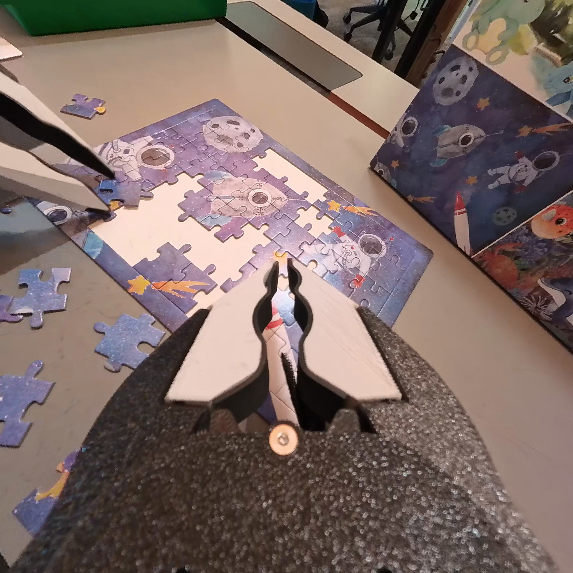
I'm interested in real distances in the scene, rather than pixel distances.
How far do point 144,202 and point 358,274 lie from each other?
19.5cm

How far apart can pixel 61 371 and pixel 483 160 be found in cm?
35.5

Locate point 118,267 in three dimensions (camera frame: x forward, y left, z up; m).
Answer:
(0.176, 0.122, 0.014)

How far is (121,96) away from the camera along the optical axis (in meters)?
0.255

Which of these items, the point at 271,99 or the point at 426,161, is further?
the point at 271,99

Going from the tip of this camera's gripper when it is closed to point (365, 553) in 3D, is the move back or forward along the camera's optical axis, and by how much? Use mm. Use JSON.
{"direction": "back", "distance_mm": 114}

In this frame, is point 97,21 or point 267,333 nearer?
point 267,333

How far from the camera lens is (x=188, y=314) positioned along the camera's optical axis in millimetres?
171

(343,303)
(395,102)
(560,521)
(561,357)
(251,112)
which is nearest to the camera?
(343,303)

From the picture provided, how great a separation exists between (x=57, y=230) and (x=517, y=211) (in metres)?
0.373

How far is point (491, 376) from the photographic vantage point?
193 millimetres

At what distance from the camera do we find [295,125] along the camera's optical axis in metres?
0.291

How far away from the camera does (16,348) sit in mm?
144

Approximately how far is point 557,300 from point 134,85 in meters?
0.474

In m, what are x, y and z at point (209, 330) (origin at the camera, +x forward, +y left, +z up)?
(0.085, 0.027, -0.016)

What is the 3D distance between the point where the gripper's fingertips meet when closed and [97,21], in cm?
40.7

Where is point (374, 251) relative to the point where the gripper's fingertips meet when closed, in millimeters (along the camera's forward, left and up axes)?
(75, -84, 18)

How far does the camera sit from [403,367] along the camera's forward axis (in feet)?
0.236

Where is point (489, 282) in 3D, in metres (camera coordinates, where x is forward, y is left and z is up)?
(0.239, -0.202, 0.004)

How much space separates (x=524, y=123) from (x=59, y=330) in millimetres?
366

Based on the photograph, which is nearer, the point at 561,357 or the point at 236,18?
the point at 561,357

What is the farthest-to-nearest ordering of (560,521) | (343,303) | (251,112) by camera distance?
(251,112) > (560,521) > (343,303)

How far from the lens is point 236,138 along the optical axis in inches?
10.26

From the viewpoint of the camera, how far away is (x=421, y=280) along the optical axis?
22.4 centimetres

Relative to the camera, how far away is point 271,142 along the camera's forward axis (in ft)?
0.882

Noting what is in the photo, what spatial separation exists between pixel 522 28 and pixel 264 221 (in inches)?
9.14

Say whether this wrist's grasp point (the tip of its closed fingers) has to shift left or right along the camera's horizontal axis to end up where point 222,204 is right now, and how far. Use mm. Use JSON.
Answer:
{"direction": "left", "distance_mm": 57}
